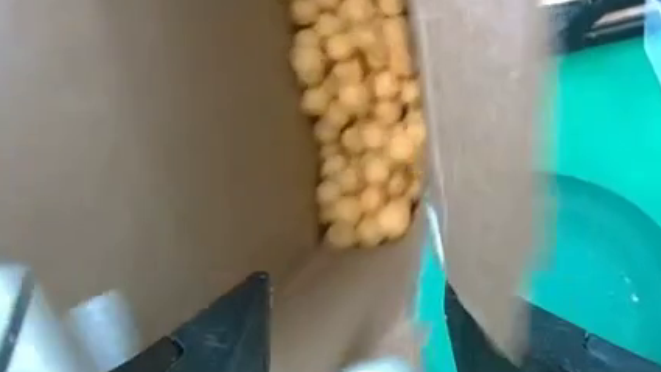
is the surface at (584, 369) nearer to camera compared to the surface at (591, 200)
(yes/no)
yes
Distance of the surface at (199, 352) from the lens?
around 0.068 metres
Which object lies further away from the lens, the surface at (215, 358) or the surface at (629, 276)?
the surface at (629, 276)
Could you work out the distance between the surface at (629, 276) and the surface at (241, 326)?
around 0.463 metres
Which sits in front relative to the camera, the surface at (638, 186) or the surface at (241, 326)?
the surface at (241, 326)
